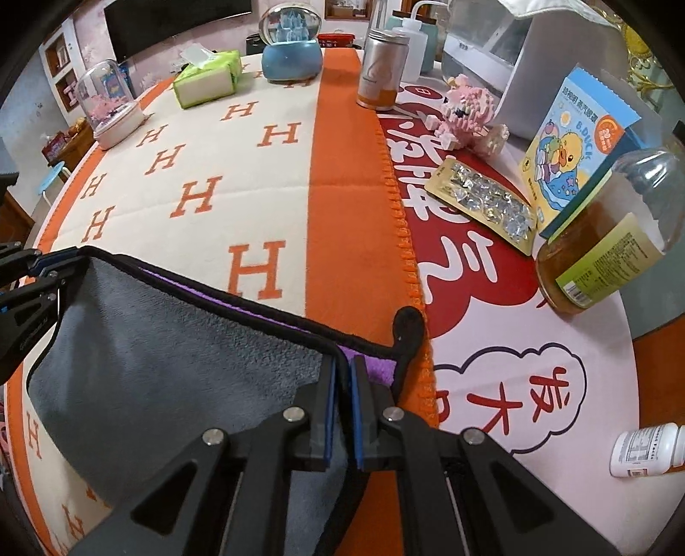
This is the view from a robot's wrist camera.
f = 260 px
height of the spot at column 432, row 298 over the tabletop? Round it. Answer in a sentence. Its height is 0 centimeters.
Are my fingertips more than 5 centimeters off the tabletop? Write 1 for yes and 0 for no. 0
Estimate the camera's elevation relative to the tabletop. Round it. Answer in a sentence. The camera is at 16 centimeters.
